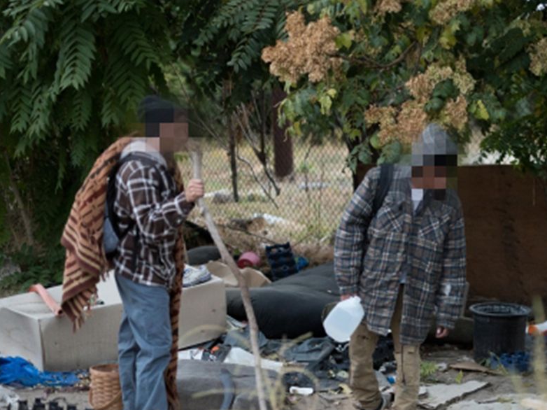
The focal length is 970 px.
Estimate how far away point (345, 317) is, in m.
5.672
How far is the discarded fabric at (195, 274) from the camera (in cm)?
791.4
